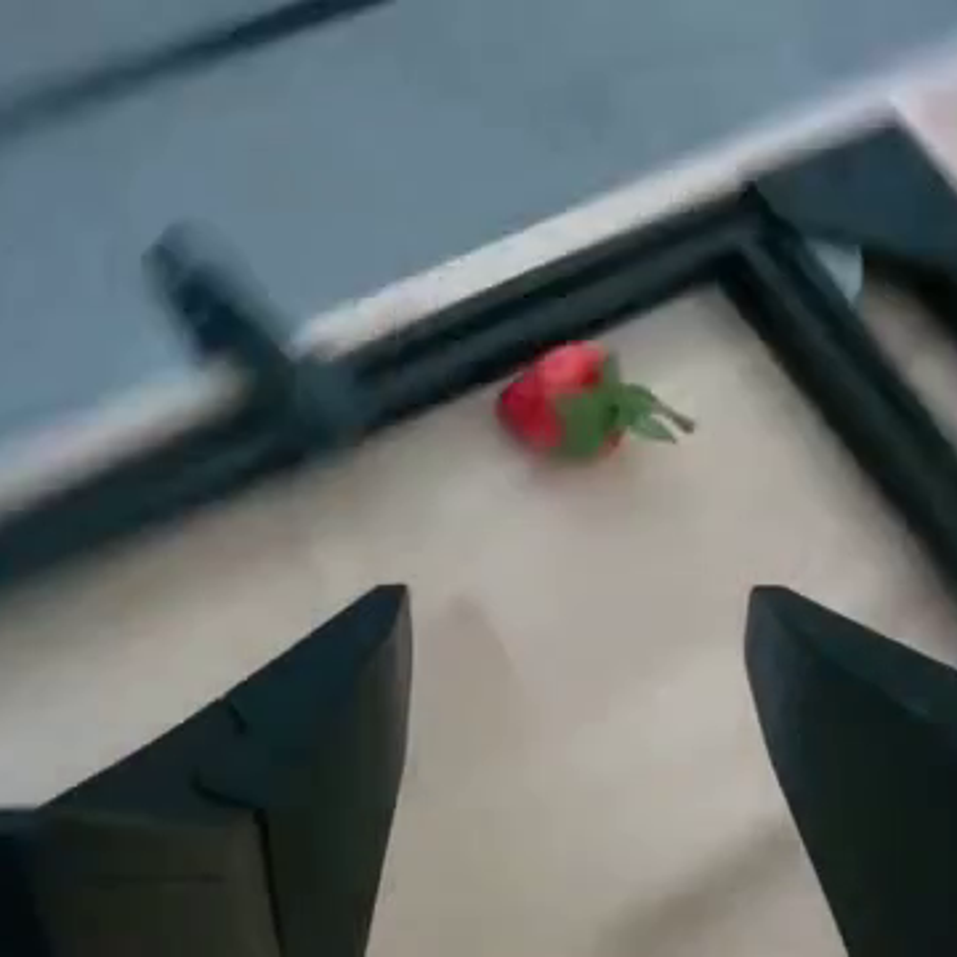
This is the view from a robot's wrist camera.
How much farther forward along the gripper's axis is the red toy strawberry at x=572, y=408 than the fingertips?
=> 4.8in
